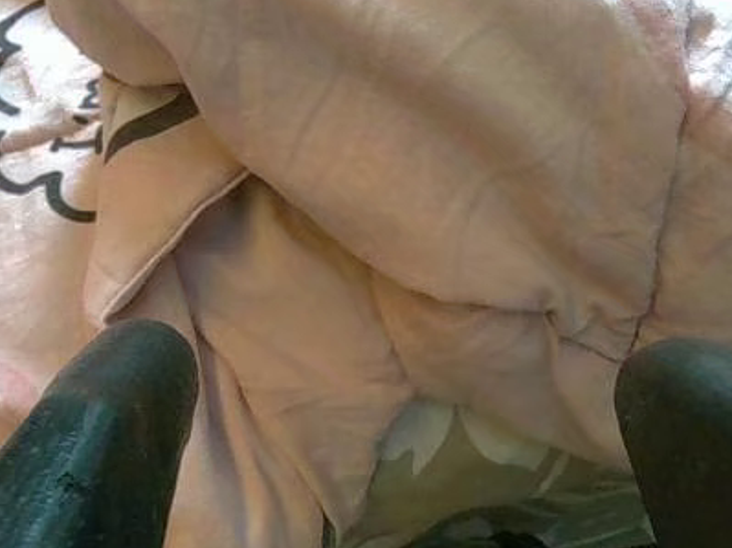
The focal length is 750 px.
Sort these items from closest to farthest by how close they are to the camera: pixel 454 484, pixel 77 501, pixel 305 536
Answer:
1. pixel 77 501
2. pixel 305 536
3. pixel 454 484

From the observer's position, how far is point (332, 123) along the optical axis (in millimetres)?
191

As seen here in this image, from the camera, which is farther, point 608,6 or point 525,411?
point 525,411

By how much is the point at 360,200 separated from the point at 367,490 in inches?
4.29

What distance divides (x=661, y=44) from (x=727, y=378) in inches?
4.34

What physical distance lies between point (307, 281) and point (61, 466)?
0.161 meters

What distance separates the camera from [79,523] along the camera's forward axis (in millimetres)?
60

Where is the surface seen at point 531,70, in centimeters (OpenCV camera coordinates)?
(3.8, -4.7, 17.3)

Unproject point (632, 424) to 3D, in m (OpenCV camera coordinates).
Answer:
(0.036, 0.020, 0.098)

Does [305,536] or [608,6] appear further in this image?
[305,536]

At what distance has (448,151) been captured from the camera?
0.614 ft

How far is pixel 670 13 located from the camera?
0.555 feet

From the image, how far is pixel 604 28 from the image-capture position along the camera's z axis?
0.168m

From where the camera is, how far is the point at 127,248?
0.696ft

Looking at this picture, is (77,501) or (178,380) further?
(178,380)

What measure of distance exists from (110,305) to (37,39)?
5.99 inches

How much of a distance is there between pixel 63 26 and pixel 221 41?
7.3 centimetres

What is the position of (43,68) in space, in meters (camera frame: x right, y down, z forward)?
(-0.126, -0.080, 0.288)

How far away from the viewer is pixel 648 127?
17.3 cm

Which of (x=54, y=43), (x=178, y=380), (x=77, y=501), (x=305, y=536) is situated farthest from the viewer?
(x=54, y=43)

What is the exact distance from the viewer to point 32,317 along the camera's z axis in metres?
0.246

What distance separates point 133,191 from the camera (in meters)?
0.220

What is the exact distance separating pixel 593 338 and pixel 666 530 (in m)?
0.123
